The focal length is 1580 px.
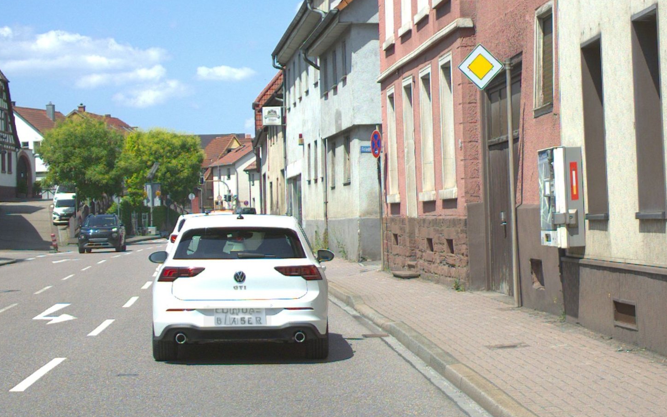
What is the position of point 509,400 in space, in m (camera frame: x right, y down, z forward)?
(1.29, 1.40, 11.58)

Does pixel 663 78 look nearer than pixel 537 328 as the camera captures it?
Yes

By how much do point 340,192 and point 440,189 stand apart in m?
17.2

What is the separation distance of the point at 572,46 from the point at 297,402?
6215 millimetres

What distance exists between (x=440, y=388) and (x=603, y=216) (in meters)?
3.24

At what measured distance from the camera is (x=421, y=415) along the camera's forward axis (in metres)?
11.7

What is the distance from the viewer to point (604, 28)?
15141 millimetres

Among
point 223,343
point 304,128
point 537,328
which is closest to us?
point 223,343

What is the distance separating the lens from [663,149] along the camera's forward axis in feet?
44.4

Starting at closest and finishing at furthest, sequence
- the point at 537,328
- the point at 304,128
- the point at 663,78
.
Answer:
the point at 663,78 < the point at 537,328 < the point at 304,128

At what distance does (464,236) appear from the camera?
84.0ft

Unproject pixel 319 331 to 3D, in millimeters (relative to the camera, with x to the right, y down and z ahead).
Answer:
(-133, 1151, 14877)

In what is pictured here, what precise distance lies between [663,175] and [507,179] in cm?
1029

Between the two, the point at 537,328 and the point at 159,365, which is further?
the point at 537,328

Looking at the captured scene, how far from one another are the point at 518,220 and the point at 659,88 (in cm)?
926

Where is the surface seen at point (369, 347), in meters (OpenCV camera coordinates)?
(0.40, 1.51, 17.28)

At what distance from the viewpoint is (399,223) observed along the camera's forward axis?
33.4 meters

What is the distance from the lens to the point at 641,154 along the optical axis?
1385cm

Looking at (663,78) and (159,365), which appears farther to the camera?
(159,365)

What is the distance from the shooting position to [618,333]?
14.9 metres

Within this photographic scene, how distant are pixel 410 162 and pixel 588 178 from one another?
646 inches

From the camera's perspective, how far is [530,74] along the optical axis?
21.5 m

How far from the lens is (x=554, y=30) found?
19.3 meters
